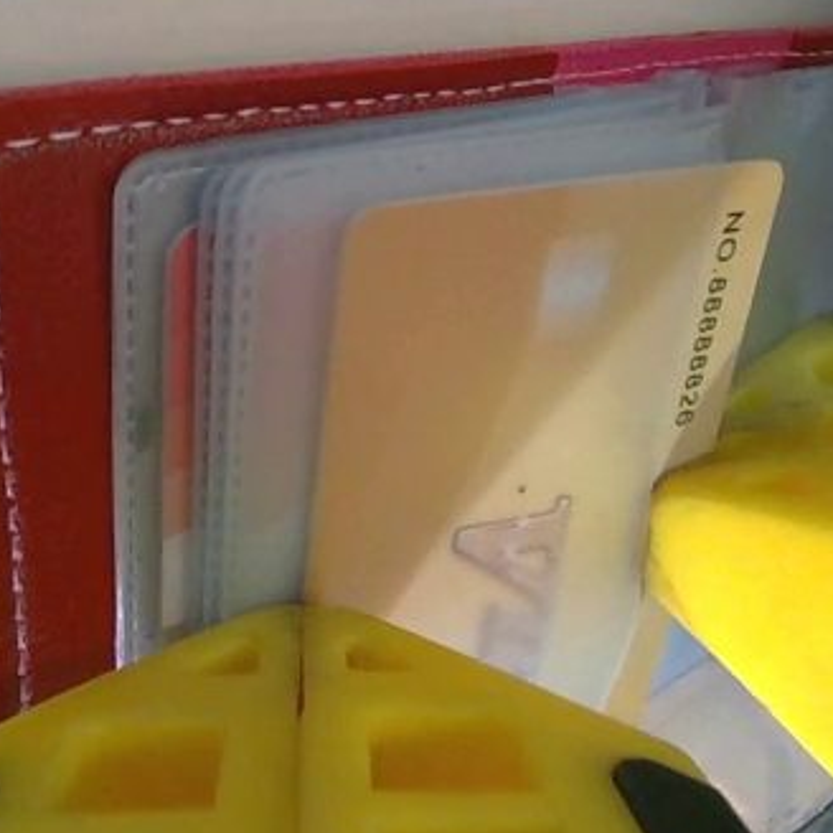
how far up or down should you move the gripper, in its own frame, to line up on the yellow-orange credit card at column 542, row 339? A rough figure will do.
Move 3 centimeters up.
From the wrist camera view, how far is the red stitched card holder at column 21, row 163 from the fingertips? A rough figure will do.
Something like 5 centimeters.
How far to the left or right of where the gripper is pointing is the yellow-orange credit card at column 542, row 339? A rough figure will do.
Estimate: 2 centimeters to the right.
